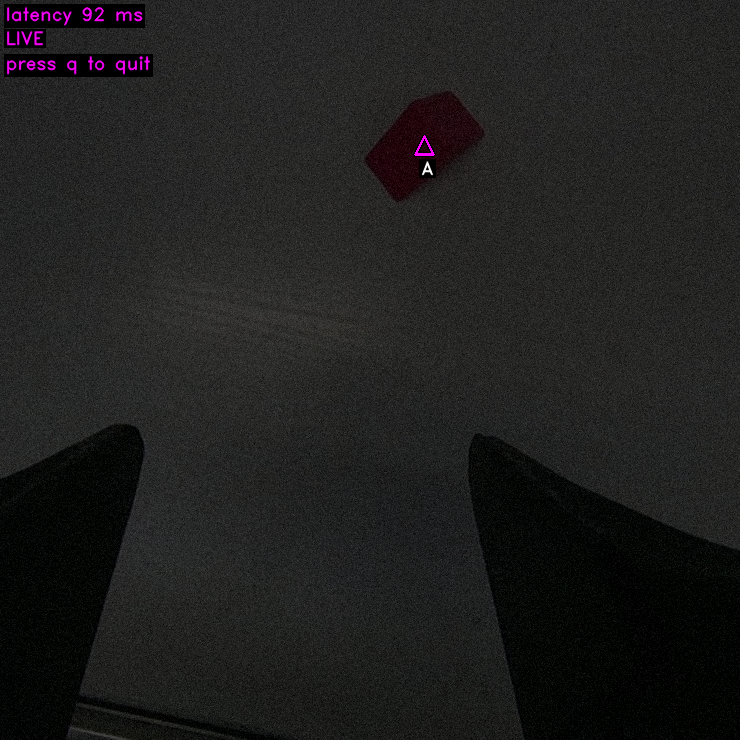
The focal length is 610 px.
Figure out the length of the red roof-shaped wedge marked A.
Lengthwise, the red roof-shaped wedge marked A comes in at around 0.057 meters.
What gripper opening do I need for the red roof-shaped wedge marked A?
The physical width of the red roof-shaped wedge marked A comes out to 0.032 meters.
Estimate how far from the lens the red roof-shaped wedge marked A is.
In camera coordinates, the red roof-shaped wedge marked A has a depth of 0.288 meters.
